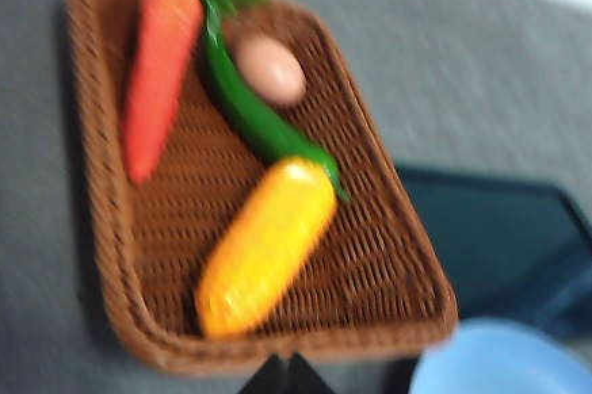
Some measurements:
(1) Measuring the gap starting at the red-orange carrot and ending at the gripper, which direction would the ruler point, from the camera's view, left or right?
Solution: right
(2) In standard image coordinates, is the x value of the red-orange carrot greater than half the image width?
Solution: no
